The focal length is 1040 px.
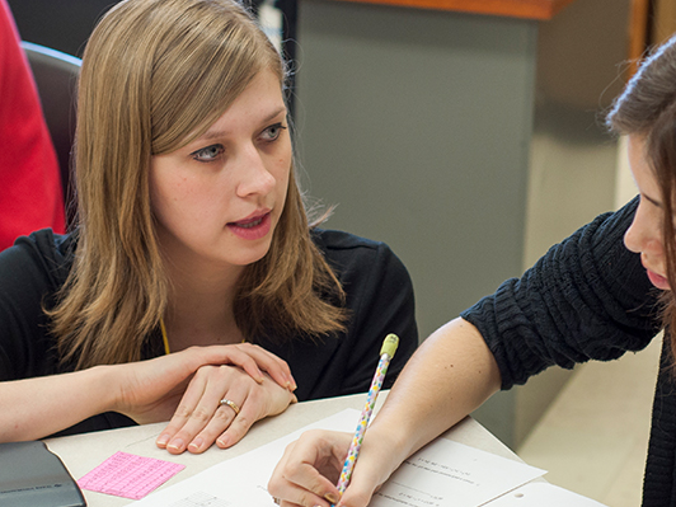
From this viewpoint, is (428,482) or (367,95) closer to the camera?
(428,482)

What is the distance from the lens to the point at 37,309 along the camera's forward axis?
1386 mm

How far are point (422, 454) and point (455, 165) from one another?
1402 millimetres

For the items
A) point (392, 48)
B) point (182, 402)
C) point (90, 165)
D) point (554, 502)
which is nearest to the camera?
point (554, 502)

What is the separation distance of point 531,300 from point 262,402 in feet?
1.10

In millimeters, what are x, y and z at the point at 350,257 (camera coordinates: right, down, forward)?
(18, 6, 1524)

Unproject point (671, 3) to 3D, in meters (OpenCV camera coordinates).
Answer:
(1.40, -1.05, 4.28)

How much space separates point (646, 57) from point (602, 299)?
1.14ft

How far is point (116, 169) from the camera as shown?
4.40 ft

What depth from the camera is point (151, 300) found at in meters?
1.38

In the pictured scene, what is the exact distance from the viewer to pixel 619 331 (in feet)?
3.94

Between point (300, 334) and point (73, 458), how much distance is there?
42 cm

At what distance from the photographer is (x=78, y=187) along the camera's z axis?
1.42 m

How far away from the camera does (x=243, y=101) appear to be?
1.32 m

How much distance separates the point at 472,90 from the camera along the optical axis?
2358 millimetres

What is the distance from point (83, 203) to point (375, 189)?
1213 millimetres

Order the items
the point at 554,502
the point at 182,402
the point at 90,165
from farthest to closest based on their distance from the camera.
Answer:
the point at 90,165
the point at 182,402
the point at 554,502

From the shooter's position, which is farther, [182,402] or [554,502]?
[182,402]

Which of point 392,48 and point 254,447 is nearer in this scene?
point 254,447

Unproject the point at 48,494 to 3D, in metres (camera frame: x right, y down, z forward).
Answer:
(-0.26, 0.22, 0.97)

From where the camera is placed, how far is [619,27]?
3.00 meters

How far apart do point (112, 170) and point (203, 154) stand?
0.12 m

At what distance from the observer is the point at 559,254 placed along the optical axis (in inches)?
48.4
